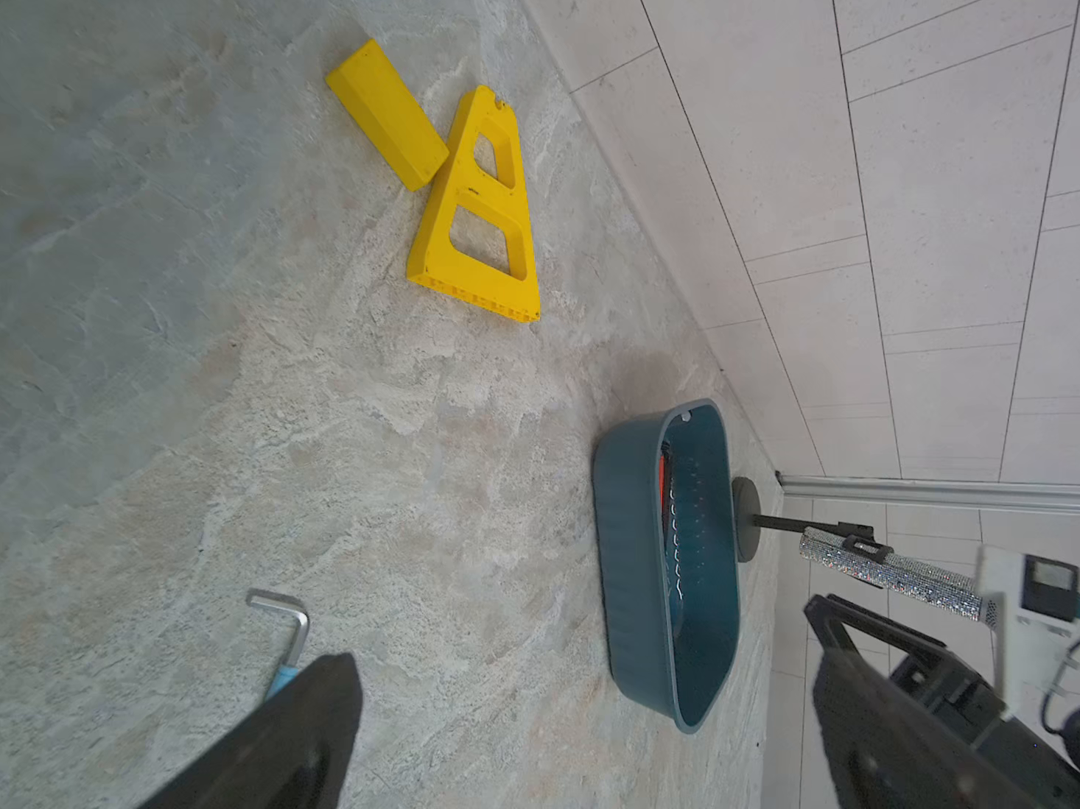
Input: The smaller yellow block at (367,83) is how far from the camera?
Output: about 235mm
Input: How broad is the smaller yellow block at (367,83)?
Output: about 31mm
